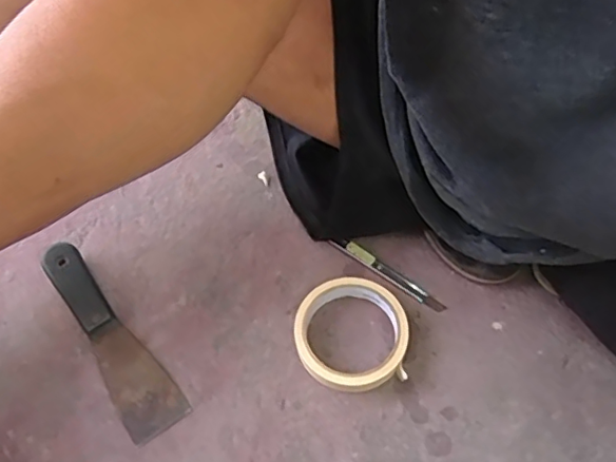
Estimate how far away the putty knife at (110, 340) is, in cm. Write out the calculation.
Edges: (55, 245), (165, 430)
Real size across the line of sight ≈ 18.5 cm
Size in pixels = √((165 - 55)² + (430 - 245)²) = 215 px
Focal length ≈ 590 px
Depth = focal length · real size / size in pixels = 590 · 18.5 / 215 = 50.8 cm
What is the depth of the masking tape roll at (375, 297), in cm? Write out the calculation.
Edges: (293, 334), (409, 334)
Real size across the line of sight ≈ 9.6 cm
Size in pixels = 409 - 293 = 116 px
Depth = focal length · real size / size in pixels = 590 · 9.6 / 116 = 48.8 cm
